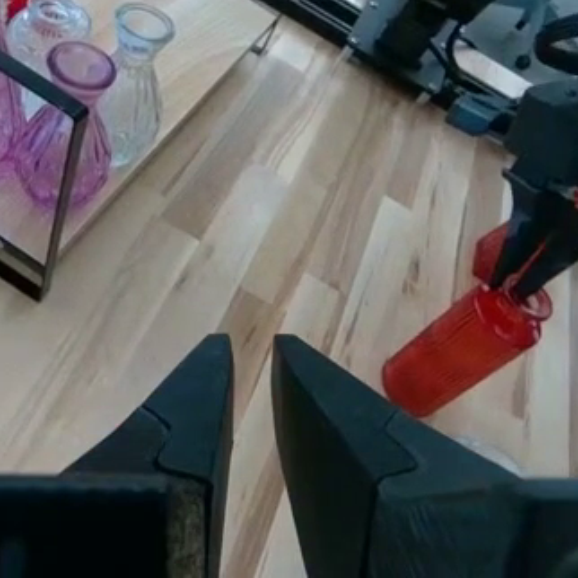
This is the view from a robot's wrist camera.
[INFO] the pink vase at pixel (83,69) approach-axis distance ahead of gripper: 229 mm
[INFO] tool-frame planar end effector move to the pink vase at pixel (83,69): Left by 76 mm, then up by 45 mm
